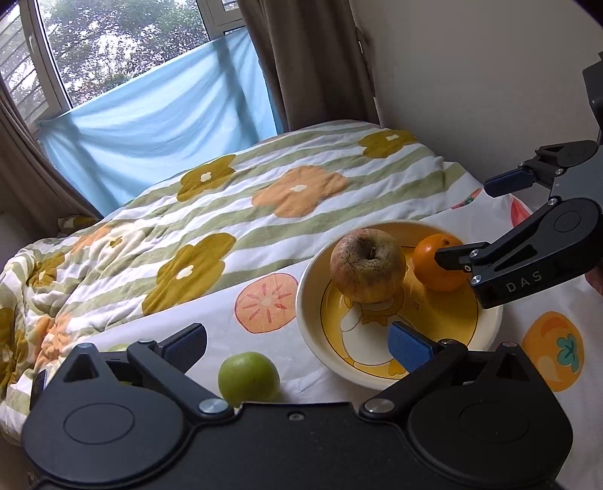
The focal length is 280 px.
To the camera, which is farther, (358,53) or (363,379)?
(358,53)

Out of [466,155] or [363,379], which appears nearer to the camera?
[363,379]

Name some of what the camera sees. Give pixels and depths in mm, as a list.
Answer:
- green fruit (248, 377): 212 mm

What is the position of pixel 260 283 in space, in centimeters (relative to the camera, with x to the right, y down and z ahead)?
(-4.5, 2.7, 34.8)

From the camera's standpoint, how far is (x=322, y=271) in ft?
0.99

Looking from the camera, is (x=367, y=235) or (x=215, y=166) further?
(x=215, y=166)

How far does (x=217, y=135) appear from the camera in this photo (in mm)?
1386

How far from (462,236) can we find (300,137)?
3.043ft

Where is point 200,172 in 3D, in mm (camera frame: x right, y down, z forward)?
(-413, -383, 1120)

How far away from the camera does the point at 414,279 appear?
28.3 centimetres

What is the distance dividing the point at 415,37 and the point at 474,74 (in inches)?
12.01

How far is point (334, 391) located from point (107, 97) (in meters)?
1.63

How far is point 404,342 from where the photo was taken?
0.384 ft

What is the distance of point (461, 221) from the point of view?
1.090ft

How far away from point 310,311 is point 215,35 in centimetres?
150.3

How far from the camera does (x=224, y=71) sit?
1186 mm

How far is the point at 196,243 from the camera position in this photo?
0.76m

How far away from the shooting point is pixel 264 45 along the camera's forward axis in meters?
1.06
